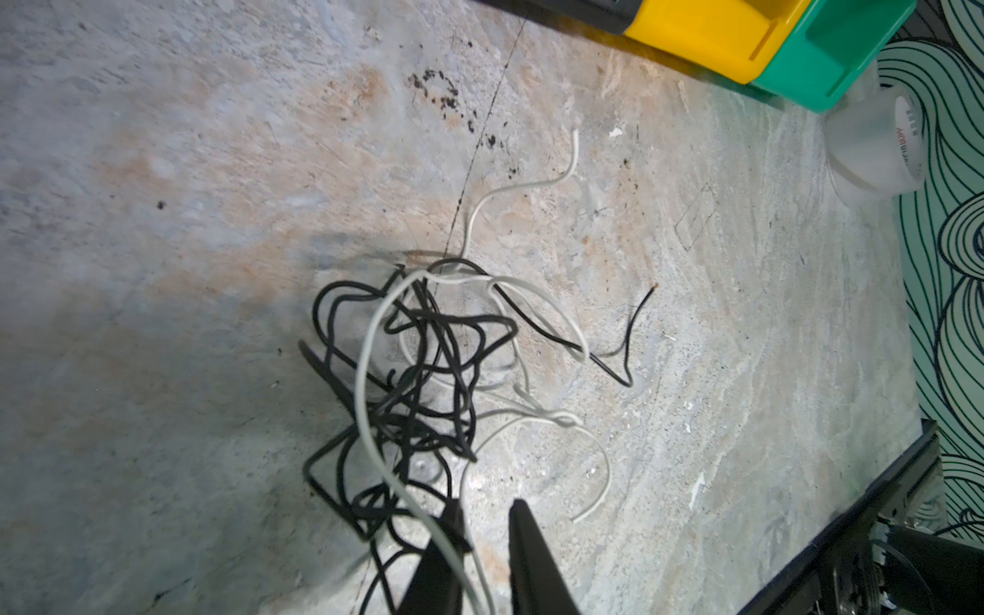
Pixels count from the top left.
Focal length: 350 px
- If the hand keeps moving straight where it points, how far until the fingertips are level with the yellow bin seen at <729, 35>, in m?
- 0.171 m.
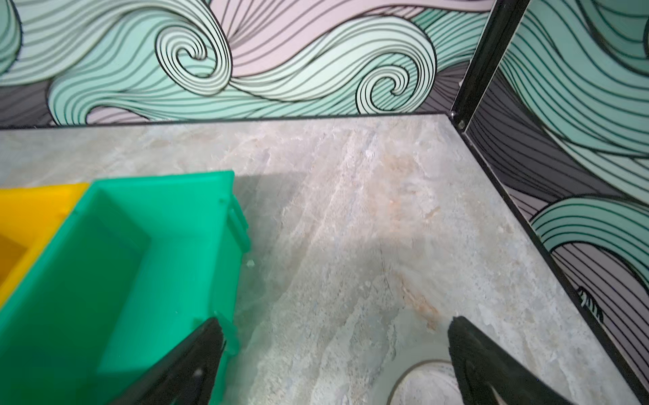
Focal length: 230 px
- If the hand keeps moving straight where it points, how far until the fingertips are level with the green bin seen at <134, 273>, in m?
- 0.105 m.
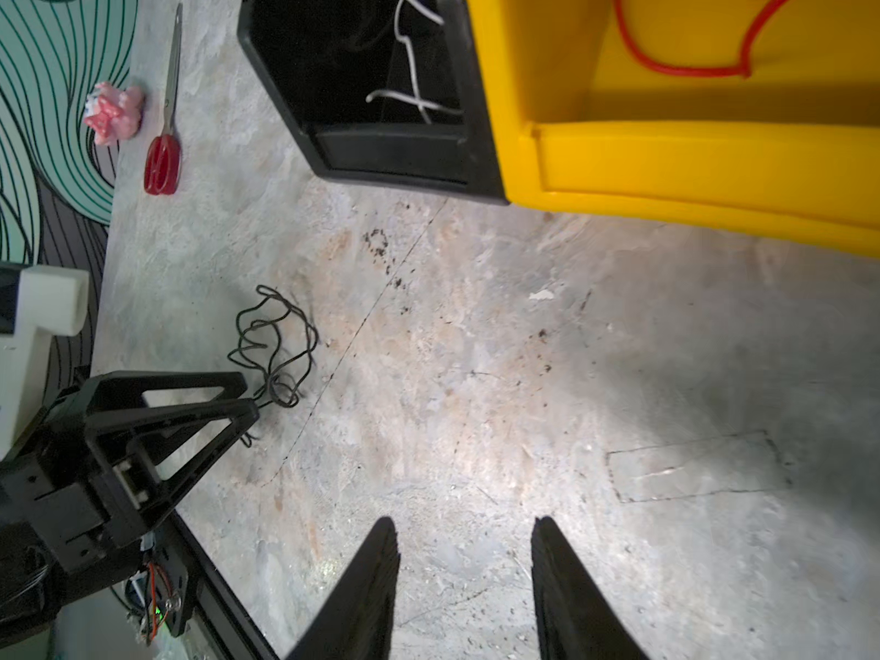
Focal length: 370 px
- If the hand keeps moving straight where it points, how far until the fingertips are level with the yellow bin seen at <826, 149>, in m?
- 0.030 m.
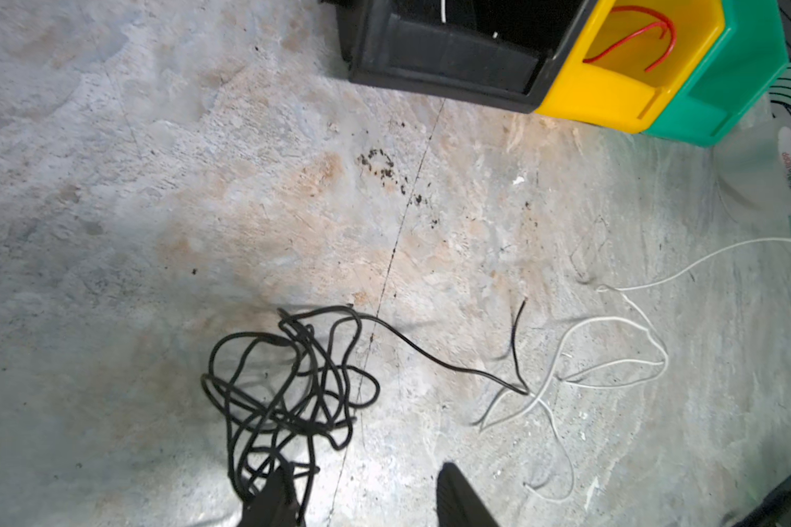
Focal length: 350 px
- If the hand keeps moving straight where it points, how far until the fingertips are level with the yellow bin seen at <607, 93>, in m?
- 0.184 m.
